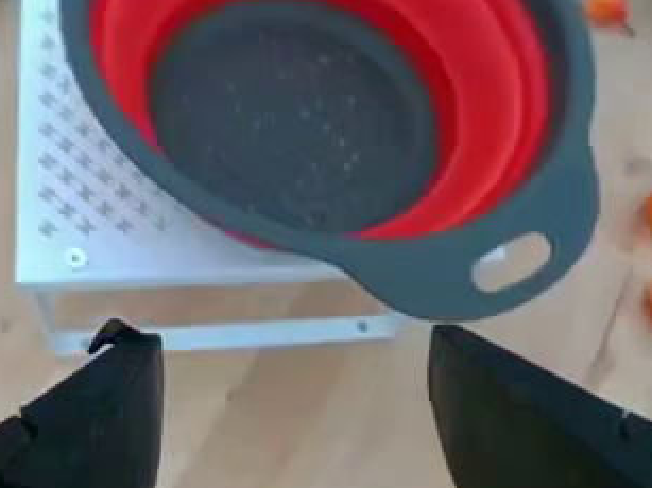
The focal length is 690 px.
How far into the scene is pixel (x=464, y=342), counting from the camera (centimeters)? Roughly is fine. Somewhere near 10 cm.
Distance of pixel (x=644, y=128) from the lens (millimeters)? About 577 mm from the camera.
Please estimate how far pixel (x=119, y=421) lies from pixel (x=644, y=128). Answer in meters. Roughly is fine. Looks like 0.58 m.
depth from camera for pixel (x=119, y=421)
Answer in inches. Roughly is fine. 3 in from the camera.
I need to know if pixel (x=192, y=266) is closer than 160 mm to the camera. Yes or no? no
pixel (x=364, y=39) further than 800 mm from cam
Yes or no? no
